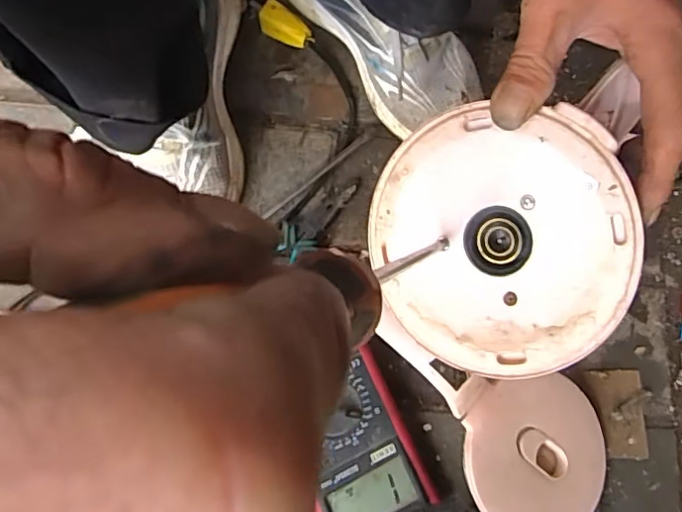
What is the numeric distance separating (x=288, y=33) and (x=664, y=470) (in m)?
0.532

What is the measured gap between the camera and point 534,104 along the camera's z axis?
249 mm

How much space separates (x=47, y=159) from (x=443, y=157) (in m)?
0.228

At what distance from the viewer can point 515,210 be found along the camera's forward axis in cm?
27.8

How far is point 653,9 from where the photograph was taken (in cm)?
22.6

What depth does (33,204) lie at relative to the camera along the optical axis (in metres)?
0.081

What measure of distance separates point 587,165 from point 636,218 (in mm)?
34

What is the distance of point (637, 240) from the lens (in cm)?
24.2

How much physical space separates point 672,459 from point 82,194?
0.505 meters

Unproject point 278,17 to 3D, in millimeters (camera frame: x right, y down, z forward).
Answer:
(-55, -234, 561)

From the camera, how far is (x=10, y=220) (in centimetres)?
8.0

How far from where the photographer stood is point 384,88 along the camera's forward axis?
1.656ft

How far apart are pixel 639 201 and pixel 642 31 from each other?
78 mm

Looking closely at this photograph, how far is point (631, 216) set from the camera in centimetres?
24.3

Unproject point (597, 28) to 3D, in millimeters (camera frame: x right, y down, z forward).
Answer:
(120, -107, 239)

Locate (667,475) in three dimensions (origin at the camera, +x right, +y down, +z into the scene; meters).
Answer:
(0.275, 0.186, 0.429)

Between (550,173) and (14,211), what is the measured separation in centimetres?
23.4

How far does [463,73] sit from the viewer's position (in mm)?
505
